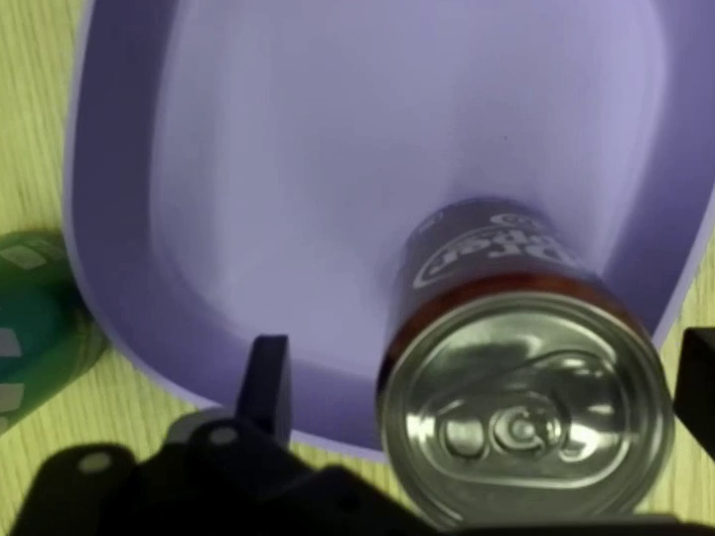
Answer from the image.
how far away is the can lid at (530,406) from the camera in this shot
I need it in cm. Depth: 14.8cm.
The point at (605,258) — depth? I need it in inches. That's 9.2in.
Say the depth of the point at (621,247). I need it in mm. Roughly 230mm.
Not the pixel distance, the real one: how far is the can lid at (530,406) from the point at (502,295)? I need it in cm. About 2.3cm.
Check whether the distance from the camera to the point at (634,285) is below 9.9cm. nope
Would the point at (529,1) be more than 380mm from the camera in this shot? nope
